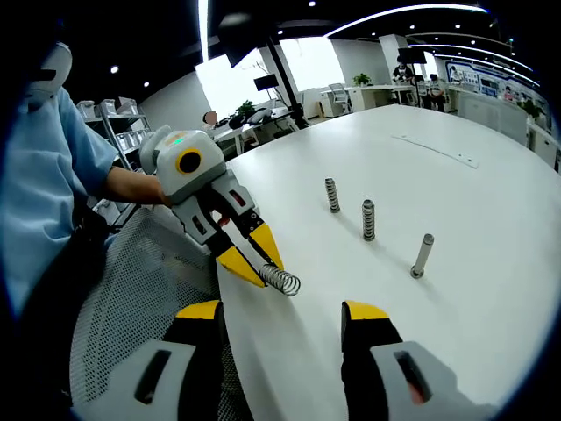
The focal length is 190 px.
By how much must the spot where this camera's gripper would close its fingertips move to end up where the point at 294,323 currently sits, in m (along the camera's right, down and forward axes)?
(0.007, 0.051, 0.049)

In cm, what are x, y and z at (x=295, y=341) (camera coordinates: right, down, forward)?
(1.2, 12.6, 15.7)

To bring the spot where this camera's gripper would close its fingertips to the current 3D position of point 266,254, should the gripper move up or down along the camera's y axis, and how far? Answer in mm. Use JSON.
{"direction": "up", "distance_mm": 28}

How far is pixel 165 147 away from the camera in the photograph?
139 millimetres

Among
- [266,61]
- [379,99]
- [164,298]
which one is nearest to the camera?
[164,298]

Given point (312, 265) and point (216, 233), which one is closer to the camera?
point (216, 233)

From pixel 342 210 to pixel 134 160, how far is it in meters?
2.718

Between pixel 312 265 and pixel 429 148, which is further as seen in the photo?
pixel 429 148

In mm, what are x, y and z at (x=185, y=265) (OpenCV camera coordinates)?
(-170, 82, 281)

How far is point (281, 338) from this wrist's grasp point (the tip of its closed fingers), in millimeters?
76

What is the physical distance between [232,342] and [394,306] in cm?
18.1

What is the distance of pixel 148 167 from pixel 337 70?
5.532 metres

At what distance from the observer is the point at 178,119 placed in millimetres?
3410

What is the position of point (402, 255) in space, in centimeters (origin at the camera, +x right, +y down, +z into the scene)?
(14.5, 4.6, 18.9)

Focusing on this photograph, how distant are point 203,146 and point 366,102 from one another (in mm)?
3935

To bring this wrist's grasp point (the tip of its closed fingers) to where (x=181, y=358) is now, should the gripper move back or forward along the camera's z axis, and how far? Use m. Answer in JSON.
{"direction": "back", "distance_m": 0.078}

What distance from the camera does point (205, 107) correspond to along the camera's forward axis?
11.447 ft

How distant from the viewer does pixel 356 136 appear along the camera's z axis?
0.545m

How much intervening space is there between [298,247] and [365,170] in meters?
0.235

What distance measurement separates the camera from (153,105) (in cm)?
302.7

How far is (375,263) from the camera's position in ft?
0.646

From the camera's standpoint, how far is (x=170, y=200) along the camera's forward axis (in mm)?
171

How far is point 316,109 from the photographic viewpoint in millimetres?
4212

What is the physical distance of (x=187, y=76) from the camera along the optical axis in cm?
295.1

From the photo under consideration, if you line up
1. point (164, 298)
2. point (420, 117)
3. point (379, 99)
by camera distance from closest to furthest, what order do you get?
1. point (164, 298)
2. point (420, 117)
3. point (379, 99)

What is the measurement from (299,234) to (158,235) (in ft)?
0.758

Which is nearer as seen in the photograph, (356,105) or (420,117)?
(420,117)
